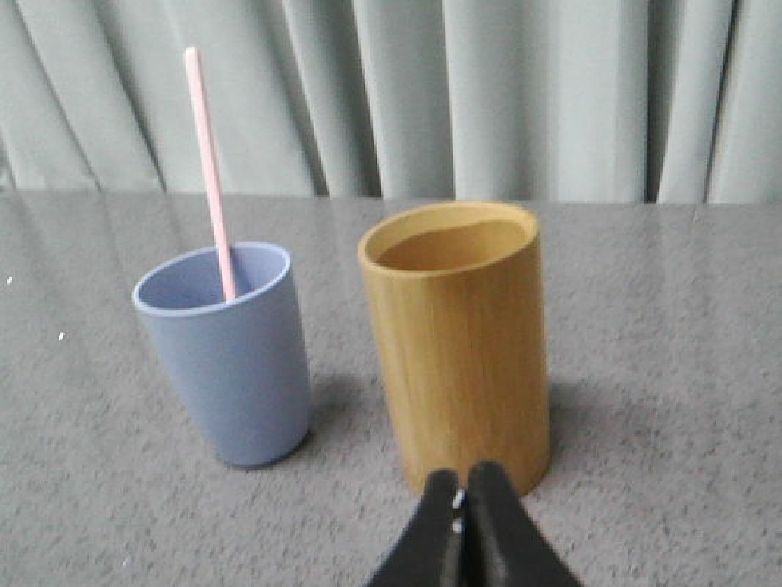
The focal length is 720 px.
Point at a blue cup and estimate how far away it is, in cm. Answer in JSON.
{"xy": [229, 354], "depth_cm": 35.2}
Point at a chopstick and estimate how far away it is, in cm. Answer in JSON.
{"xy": [210, 165], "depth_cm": 39.9}
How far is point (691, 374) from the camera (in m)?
0.432
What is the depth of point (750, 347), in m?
0.451
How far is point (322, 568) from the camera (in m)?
0.332
